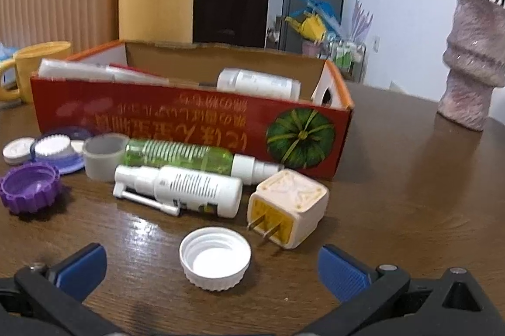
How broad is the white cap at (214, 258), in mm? 41 mm
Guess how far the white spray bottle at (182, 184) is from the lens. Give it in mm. 227 mm
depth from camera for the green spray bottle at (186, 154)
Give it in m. 0.252 m
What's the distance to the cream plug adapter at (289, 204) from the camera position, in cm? 20.0 cm
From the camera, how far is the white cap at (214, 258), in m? 0.188 m
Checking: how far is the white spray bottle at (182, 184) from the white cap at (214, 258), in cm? 6.2 cm
